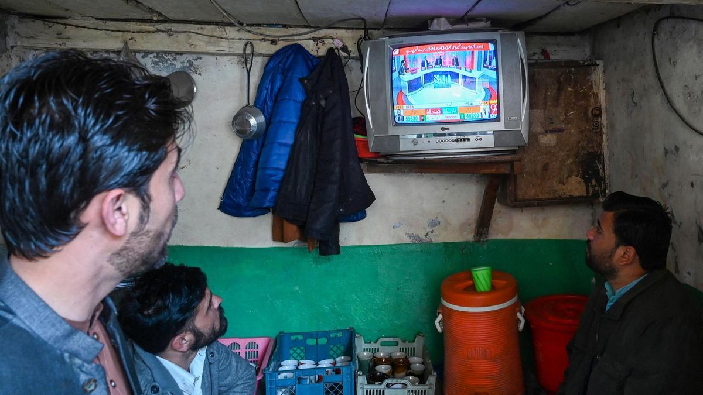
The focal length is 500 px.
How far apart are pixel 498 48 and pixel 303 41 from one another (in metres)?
1.13

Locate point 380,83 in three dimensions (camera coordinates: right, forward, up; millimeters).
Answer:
(144, 2473, 568)

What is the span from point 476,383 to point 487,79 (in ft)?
5.05

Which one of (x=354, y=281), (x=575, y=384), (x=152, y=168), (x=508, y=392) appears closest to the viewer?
(x=152, y=168)

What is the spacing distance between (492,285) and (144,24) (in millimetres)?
2414

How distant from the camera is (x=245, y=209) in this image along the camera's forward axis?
2902mm

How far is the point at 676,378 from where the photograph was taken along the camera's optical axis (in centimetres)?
174

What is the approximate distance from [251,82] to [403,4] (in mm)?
1020

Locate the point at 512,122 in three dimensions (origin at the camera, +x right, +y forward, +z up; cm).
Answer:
(78, 240, 36)

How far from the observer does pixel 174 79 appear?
9.41 feet

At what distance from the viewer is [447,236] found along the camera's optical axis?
3.09 m

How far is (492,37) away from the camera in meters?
2.37

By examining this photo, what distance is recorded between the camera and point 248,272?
10.1 ft

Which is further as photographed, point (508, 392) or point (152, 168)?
point (508, 392)

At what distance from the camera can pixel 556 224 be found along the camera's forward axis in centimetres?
309

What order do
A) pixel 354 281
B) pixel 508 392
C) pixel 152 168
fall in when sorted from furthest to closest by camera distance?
pixel 354 281, pixel 508 392, pixel 152 168

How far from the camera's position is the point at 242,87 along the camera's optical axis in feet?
9.68

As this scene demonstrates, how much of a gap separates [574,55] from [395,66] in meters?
1.25

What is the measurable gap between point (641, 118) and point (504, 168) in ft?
2.37

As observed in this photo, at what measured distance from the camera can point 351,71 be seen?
2938 millimetres

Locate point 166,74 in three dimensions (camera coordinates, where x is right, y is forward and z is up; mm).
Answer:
(-1091, 2926, 728)

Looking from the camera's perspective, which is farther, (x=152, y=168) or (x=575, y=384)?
(x=575, y=384)
